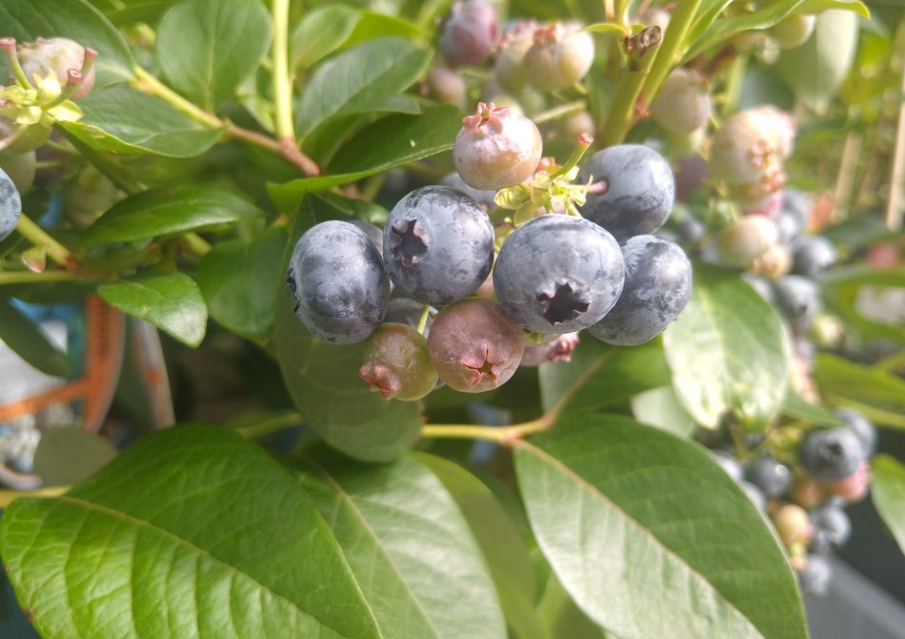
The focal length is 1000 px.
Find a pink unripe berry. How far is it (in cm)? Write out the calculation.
Position in the image: (496, 148)
Edges: (452, 158), (540, 137)
Span in pixels = √((540 − 452)² + (158 − 137)²) = 90 px
Actual span ≈ 1.1 cm
Depth = focal length × actual span ÷ span in pixels = 1000 × 1.1 ÷ 90 = 12.2 cm
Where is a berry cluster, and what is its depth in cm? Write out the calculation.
Position in the image: (521, 257)
Edges: (298, 315), (667, 215)
Span in pixels = √((667 − 298)² + (315 − 215)²) = 382 px
Actual span ≈ 4.7 cm
Depth = focal length × actual span ÷ span in pixels = 1000 × 4.7 ÷ 382 = 12.3 cm
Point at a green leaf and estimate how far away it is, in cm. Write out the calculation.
Position in the image: (338, 381)
Edges: (302, 203), (374, 461)
Span in pixels = √((374 − 302)² + (461 − 203)²) = 268 px
Actual span ≈ 3.9 cm
Depth = focal length × actual span ÷ span in pixels = 1000 × 3.9 ÷ 268 = 14.6 cm
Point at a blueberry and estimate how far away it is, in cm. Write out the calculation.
Position in the image: (558, 274)
Edges: (493, 285), (624, 262)
Span in pixels = √((624 − 493)² + (285 − 262)²) = 133 px
Actual span ≈ 1.5 cm
Depth = focal length × actual span ÷ span in pixels = 1000 × 1.5 ÷ 133 = 11.3 cm
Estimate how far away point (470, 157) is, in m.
0.122
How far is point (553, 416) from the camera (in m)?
0.187
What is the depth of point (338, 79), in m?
0.164
